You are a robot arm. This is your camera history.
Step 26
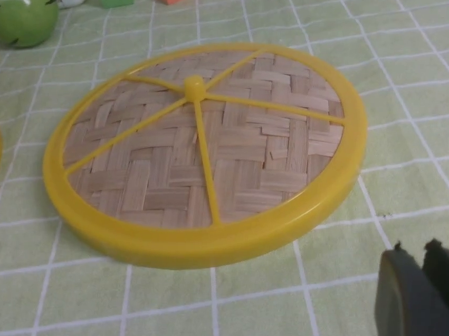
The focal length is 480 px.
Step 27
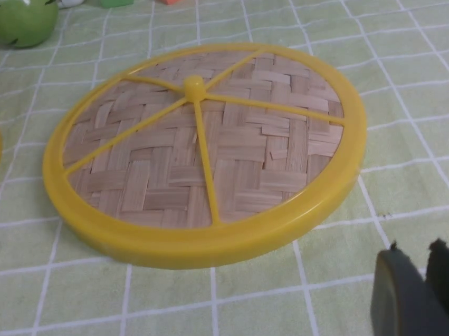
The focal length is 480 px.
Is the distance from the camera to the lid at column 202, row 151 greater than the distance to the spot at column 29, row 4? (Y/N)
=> N
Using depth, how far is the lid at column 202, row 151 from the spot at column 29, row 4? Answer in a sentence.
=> The distance is about 28.9 cm.
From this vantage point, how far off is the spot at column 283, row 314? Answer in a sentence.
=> I'd say 23.9 cm.
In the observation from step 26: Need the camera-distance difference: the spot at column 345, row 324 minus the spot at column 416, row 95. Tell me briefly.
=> Approximately -12.0 cm.
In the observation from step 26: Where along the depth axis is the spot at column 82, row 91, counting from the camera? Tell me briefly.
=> Looks like 42.4 cm.
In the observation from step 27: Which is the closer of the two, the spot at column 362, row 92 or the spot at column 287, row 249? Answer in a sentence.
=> It looks like the spot at column 287, row 249 is nearer.
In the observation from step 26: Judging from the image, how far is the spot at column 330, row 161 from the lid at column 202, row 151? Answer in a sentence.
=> The distance is about 7.7 cm.
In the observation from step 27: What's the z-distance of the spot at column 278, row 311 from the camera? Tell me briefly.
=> About 24.1 cm.
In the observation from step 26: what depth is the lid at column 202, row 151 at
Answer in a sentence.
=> The lid at column 202, row 151 sits about 29.0 cm away.
